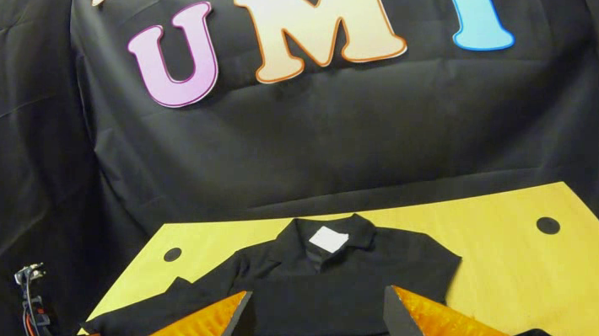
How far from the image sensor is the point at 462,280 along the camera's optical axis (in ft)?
1.070

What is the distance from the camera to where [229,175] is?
76.8 centimetres

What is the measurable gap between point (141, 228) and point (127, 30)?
0.820 meters

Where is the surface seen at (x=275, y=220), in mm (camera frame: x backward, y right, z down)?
(-641, -57, 138)

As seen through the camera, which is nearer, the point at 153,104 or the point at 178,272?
the point at 178,272

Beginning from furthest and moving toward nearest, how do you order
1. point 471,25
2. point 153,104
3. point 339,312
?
point 153,104, point 471,25, point 339,312

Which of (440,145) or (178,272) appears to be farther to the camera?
(440,145)

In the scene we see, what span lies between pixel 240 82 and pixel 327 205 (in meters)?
0.435

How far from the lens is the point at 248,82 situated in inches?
25.15

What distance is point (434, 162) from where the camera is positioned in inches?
25.66

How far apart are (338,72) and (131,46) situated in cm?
58.9

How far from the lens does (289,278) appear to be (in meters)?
0.425

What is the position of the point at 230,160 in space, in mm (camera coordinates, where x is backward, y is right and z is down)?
(-746, -187, -27)

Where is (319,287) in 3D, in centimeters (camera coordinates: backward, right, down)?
(-38.6, 3.0, 20.5)

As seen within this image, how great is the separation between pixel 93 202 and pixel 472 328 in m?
1.091

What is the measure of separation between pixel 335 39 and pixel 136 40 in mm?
546

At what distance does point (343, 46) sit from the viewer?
1.854 ft

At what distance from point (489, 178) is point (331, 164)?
0.448 metres

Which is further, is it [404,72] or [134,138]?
[134,138]

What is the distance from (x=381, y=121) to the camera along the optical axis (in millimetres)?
629

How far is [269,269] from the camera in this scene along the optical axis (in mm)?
461

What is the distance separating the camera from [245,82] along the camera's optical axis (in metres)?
0.639

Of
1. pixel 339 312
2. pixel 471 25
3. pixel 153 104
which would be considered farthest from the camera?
pixel 153 104
